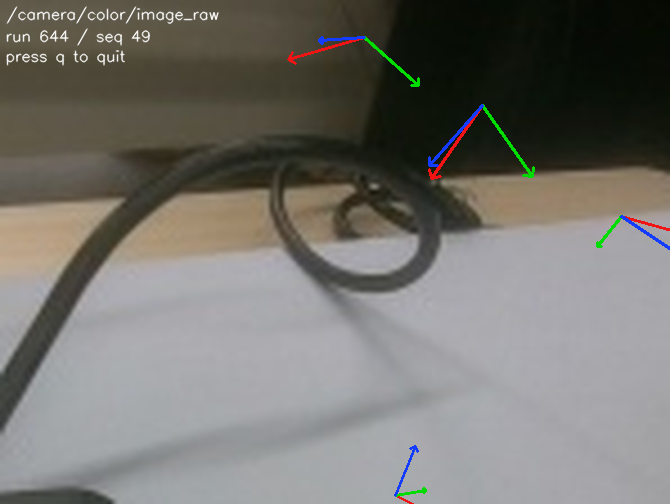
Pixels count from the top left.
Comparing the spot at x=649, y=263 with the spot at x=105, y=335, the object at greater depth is the spot at x=649, y=263.
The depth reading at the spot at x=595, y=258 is 0.50 meters.
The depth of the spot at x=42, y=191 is 1.58 meters.
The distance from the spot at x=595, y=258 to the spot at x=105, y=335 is 0.27 meters.
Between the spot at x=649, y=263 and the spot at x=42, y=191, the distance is 1.25 meters.
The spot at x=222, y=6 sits 1.63 meters from the camera.
